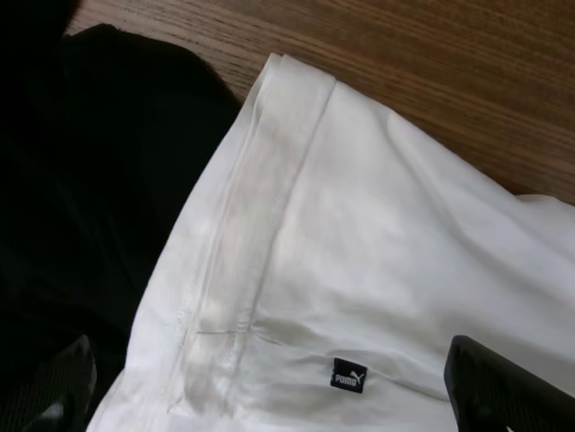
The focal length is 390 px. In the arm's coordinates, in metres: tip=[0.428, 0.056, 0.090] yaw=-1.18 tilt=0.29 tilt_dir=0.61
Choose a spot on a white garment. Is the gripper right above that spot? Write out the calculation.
White garment: pixel (352, 252)
Going straight down, the gripper lands at: (282, 256)
Offset right in the image ~ 0.034 m
Offset up in the image ~ 0.000 m
Image right, in the arm's axes = (cos(yaw), sin(yaw)) = (cos(-1.18), sin(-1.18)) = (0.381, -0.925)
Image up, in the arm's axes = (-sin(yaw), cos(yaw)) = (0.925, 0.381)
Move = offset right * image right + offset up * image up = 0.034 * (0.381, -0.925) + 0.000 * (0.925, 0.381) = (0.013, -0.031) m
New position = tip + move = (0.428, 0.056) + (0.013, -0.031) = (0.441, 0.025) m
Distance to move = sqrt(0.013**2 + (-0.031)**2) = 0.034 m
Lined up (within 0.02 m)? 0.034 >= 0.02, so no
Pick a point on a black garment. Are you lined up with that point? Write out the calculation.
Black garment: pixel (58, 133)
Going straight down, the gripper lands at: (282, 256)
Offset right in the image ~ -0.096 m
Offset up in the image ~ 0.055 m
Image right, in the arm's axes = (cos(yaw), sin(yaw)) = (cos(-1.18), sin(-1.18)) = (0.381, -0.925)
Image up, in the arm's axes = (-sin(yaw), cos(yaw)) = (0.925, 0.381)
Move = offset right * image right + offset up * image up = -0.096 * (0.381, -0.925) + 0.055 * (0.925, 0.381) = (0.014, 0.110) m
New position = tip + move = (0.428, 0.056) + (0.014, 0.110) = (0.442, 0.166) m
Distance to move = sqrt(0.014**2 + 0.110**2) = 0.111 m
Lined up (within 0.02 m)? 0.111 >= 0.02, so no
